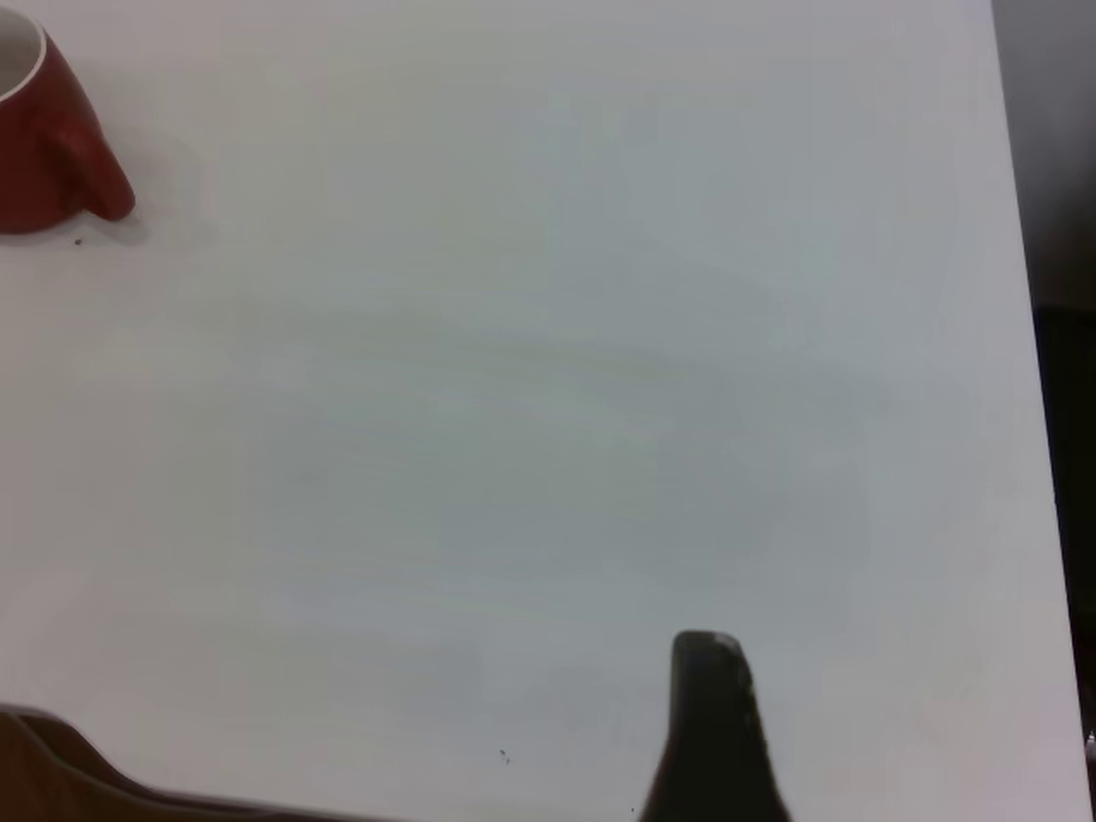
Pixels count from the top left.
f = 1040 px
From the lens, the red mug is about 52.3 centimetres away.
